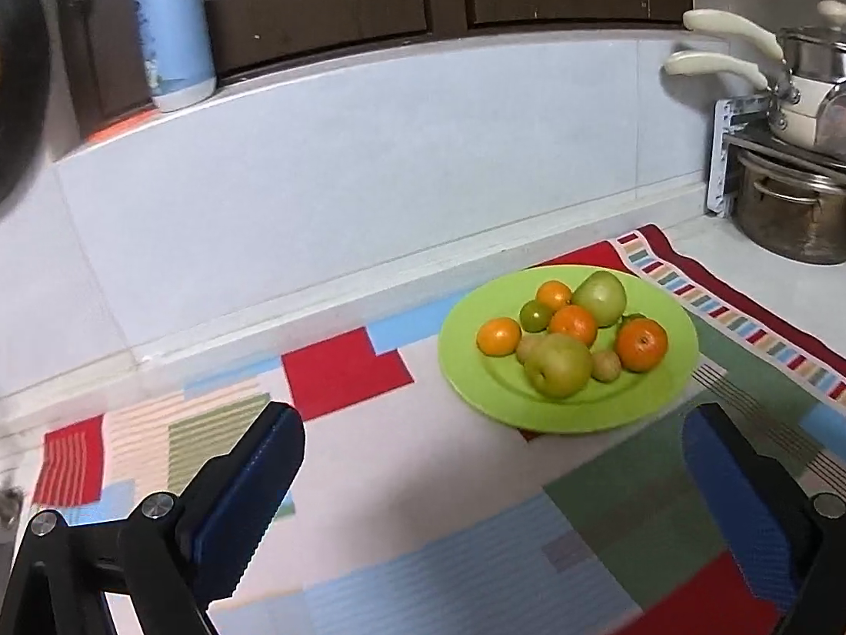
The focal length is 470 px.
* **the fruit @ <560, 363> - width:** 4.7 centimeters
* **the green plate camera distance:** 35.7 centimeters
